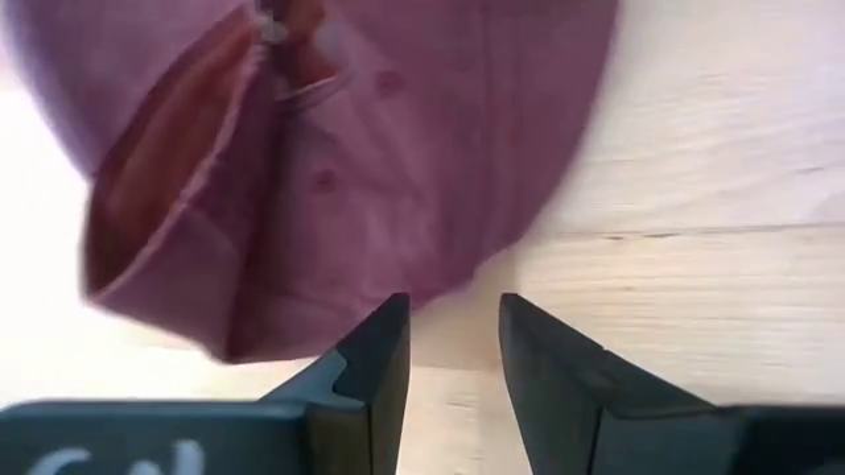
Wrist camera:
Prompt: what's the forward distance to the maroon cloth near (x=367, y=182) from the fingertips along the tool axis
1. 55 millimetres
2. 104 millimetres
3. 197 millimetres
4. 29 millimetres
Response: 1.

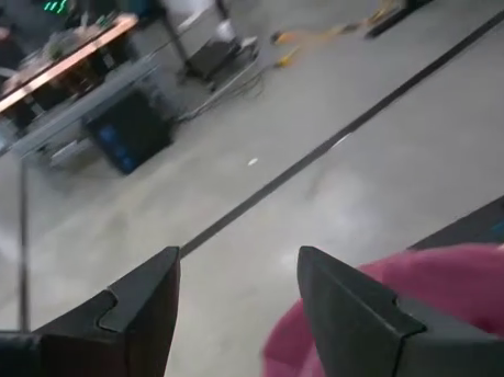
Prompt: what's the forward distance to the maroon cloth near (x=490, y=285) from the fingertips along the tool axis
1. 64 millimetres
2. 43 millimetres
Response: 1.

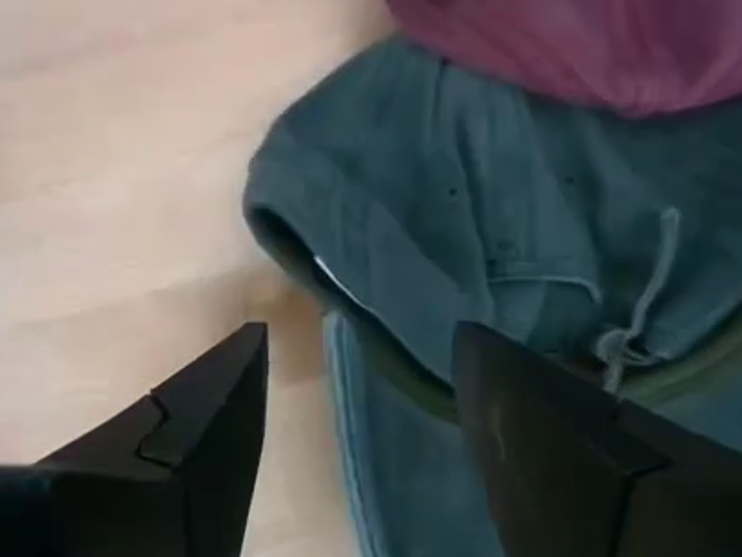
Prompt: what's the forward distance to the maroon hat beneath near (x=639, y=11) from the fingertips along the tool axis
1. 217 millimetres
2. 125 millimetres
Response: 2.

